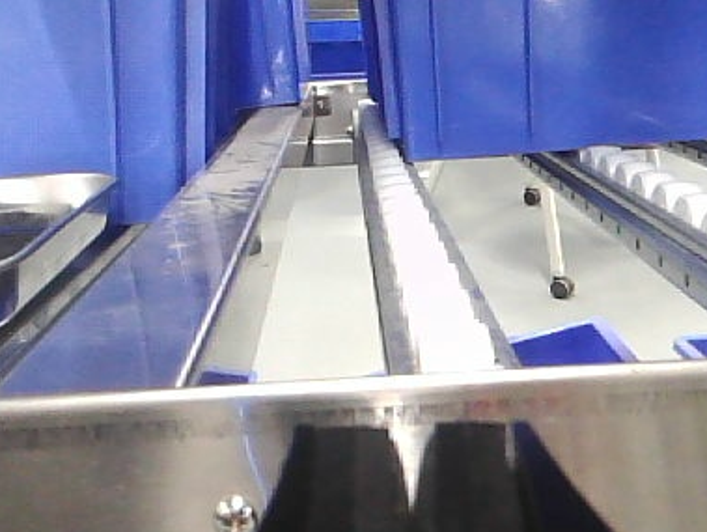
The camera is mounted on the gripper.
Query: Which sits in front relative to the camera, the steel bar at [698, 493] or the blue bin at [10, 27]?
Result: steel bar
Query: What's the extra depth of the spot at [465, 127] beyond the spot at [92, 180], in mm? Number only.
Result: 203
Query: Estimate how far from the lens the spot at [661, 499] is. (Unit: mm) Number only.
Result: 194
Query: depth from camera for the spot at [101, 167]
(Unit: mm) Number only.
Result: 469
